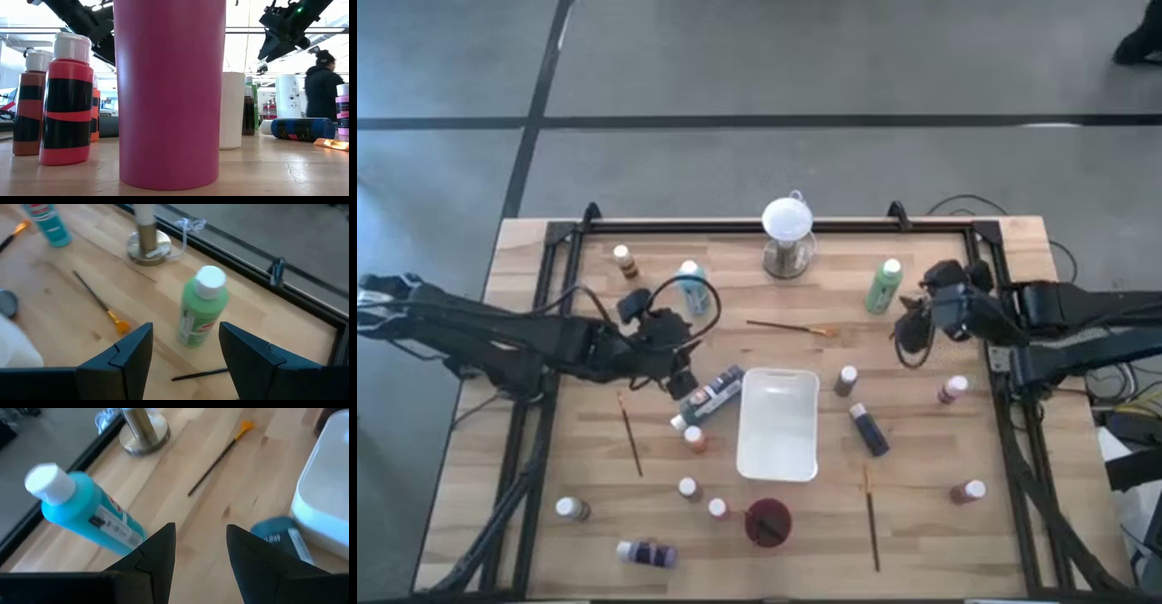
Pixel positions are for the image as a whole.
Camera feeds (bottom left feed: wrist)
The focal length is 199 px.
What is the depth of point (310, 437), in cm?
30.8
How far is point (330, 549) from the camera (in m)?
0.214
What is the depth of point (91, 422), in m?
1.907
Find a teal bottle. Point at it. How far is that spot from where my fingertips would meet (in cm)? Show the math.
Where the fingertips would meet: at (201, 531), depth ≈ 11.0 cm
Teal bottle: at (86, 510), depth ≈ 16.7 cm
Forward = object depth − fingertip depth = 16.7 − 11.0 = 5.7 cm
Right of the fingertips ≈ -9.2 cm
Down from the fingertips ≈ -0.7 cm
Distance = √(forward² + right² + down²) = √(5.7² + (-9.2)² + (-0.7)²) = 10.8 cm
